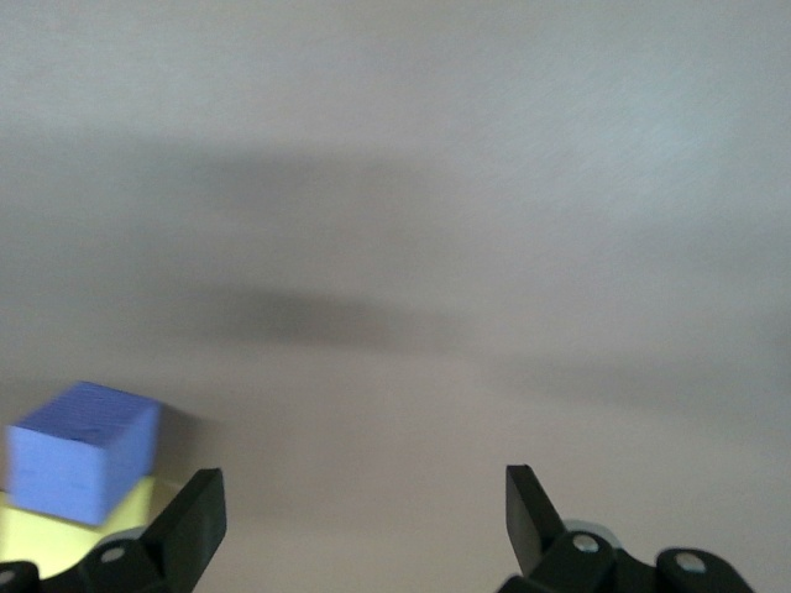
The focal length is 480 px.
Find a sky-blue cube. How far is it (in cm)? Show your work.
Pixel: (80, 451)
Opposite edges: (8, 434), (151, 468)
Size in the image = √((151 − 8)² + (468 − 434)²) = 147 px
True size ≈ 9.7 cm
Distance = focal length × true size / size in the image = 480 × 9.7 / 147 = 31.7 cm
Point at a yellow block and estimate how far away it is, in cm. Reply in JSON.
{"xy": [53, 542], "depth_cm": 32.0}
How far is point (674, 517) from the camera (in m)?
0.345
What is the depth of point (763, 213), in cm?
27.8
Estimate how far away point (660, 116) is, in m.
0.267
